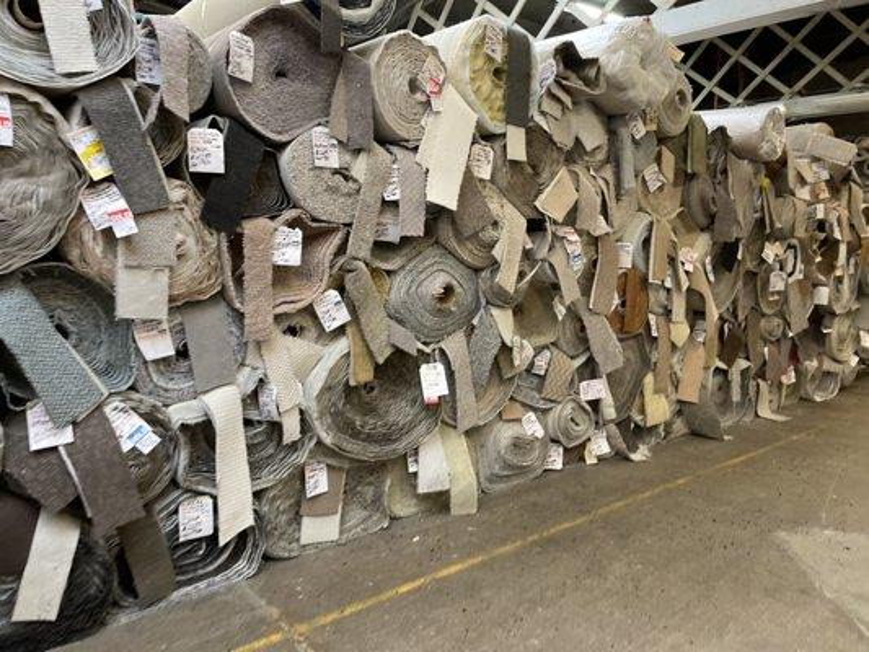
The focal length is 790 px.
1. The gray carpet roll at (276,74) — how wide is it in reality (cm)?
37 centimeters
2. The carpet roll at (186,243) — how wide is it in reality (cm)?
40 centimeters
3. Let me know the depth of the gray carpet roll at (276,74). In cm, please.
214 centimeters
